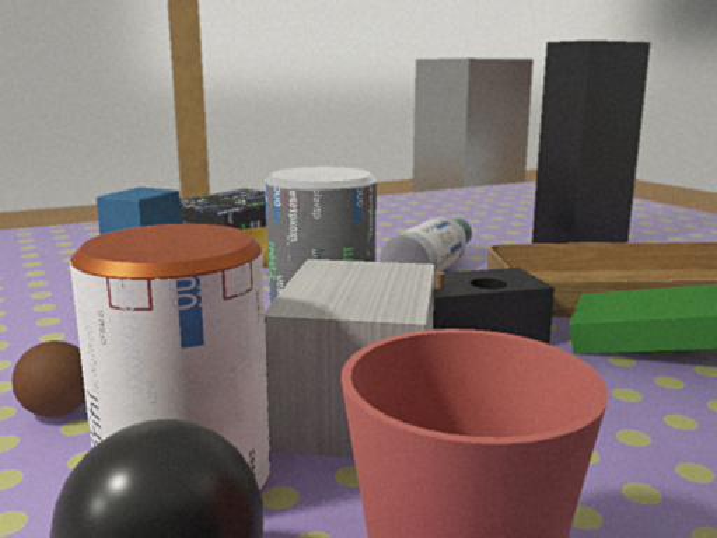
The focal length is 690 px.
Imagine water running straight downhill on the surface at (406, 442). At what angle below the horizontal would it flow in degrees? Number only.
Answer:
82
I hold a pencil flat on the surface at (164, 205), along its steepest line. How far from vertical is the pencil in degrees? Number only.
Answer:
0
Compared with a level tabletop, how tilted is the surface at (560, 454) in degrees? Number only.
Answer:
81
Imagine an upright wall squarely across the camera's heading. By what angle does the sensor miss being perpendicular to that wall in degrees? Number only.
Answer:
74
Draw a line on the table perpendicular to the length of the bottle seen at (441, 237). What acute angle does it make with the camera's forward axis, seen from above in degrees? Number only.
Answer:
62
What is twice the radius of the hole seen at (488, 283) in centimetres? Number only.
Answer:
2.5
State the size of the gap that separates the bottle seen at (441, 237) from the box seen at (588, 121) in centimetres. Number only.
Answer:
6.9
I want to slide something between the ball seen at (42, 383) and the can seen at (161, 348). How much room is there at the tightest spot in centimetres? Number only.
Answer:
4.9
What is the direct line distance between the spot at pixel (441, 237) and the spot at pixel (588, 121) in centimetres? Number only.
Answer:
17.8
